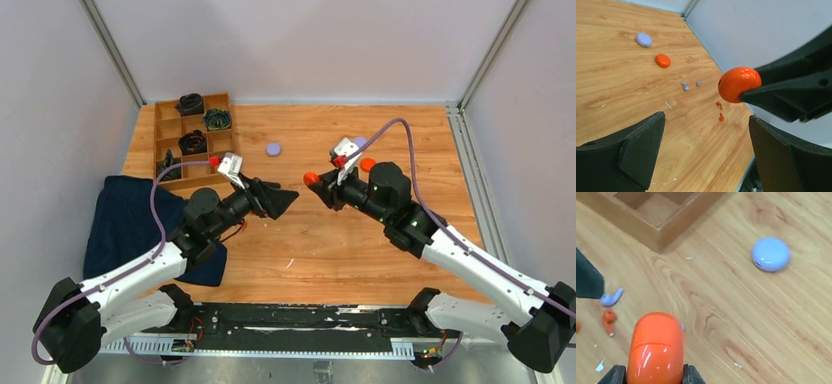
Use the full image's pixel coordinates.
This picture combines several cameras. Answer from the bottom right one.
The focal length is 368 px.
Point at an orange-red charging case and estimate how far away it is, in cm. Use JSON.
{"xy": [656, 358], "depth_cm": 12.5}
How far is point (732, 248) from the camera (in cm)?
50.9
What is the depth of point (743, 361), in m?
0.430
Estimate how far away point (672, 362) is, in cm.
12.7
